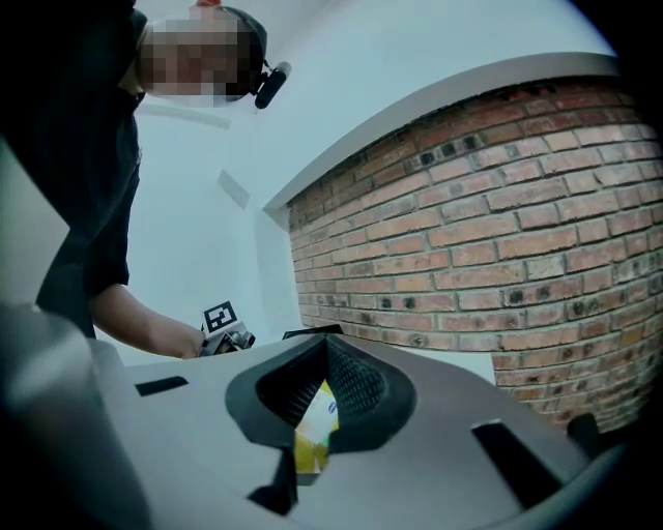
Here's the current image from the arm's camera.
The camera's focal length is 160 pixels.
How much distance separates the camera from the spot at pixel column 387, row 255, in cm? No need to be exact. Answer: Estimated at 48 cm.
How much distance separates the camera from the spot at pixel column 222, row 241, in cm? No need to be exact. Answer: Estimated at 75 cm.
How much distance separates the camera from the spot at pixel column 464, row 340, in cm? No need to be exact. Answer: Estimated at 32 cm.
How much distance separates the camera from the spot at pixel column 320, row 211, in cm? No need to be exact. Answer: Estimated at 69 cm.
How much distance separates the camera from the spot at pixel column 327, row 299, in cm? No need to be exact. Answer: Estimated at 68 cm.
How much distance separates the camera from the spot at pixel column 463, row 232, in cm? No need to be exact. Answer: Estimated at 32 cm.
